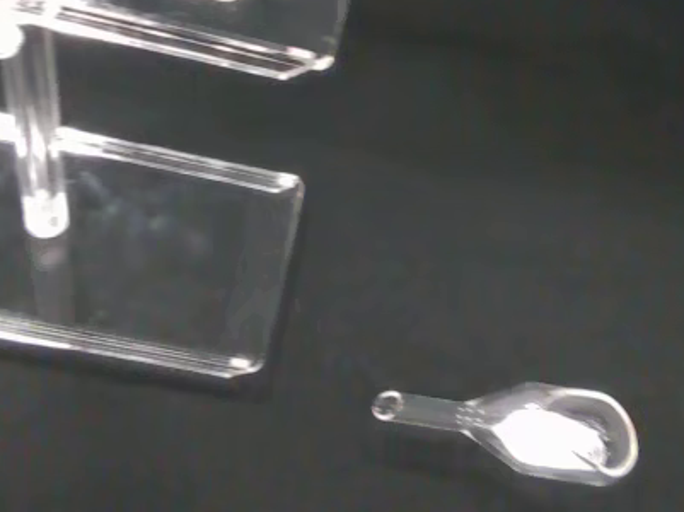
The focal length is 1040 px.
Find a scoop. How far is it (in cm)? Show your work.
Position in the image: (548, 432)
Edge pixels: (372, 404), (638, 445)
Span in pixels = √((638 - 372)² + (445 - 404)²) = 269 px
True span ≈ 10.9 cm
Distance = focal length · true span / span in pixels = 1040 · 10.9 / 269 = 42.1 cm
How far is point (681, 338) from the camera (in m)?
0.474
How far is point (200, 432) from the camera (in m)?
0.400
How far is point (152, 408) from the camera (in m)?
0.402
